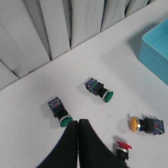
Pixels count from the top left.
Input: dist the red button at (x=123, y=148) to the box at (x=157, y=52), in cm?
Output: A string stretched from the red button at (x=123, y=148) to the box at (x=157, y=52) would measure 25.9 cm.
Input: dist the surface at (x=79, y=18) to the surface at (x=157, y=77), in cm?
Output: A string stretched from the surface at (x=79, y=18) to the surface at (x=157, y=77) would measure 29.6 cm.
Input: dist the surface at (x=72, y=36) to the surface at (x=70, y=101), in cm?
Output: A string stretched from the surface at (x=72, y=36) to the surface at (x=70, y=101) would measure 20.1 cm.
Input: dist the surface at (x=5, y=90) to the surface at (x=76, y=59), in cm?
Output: A string stretched from the surface at (x=5, y=90) to the surface at (x=76, y=59) would measure 24.9 cm.
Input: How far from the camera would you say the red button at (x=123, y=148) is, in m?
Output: The red button at (x=123, y=148) appears at a camera distance of 0.430 m.
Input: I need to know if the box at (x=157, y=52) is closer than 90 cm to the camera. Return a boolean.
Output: true
